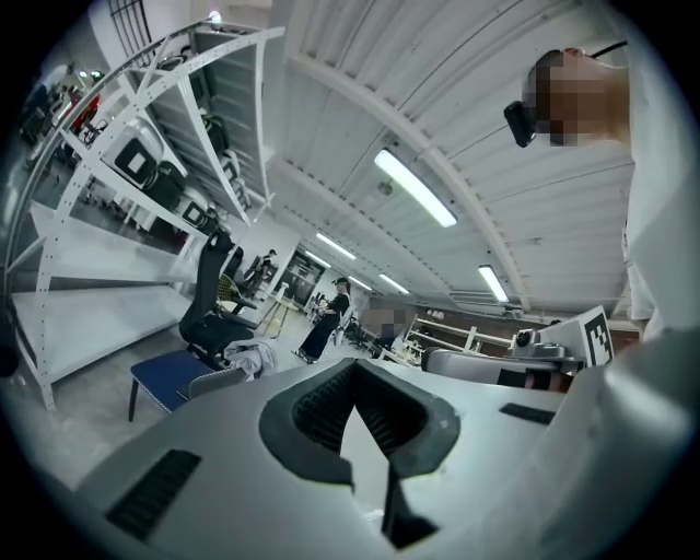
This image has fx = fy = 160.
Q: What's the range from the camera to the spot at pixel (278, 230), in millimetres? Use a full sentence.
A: Relative to the camera, the spot at pixel (278, 230) sits at a depth of 4876 mm.
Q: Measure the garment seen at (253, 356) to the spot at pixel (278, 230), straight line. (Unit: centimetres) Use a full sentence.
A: Between the garment seen at (253, 356) and the spot at pixel (278, 230), the distance is 520.7 cm.
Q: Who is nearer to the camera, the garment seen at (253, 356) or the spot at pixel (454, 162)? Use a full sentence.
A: Measured from the camera, the closer of the garment seen at (253, 356) and the spot at pixel (454, 162) is the garment seen at (253, 356).
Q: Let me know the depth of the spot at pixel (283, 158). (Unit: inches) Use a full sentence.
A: The range from the camera to the spot at pixel (283, 158) is 100.6 in.
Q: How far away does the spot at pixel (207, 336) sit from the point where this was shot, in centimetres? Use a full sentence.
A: From where the picture was taken, the spot at pixel (207, 336) is about 88.6 cm away.
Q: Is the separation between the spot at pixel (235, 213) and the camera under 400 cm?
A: yes
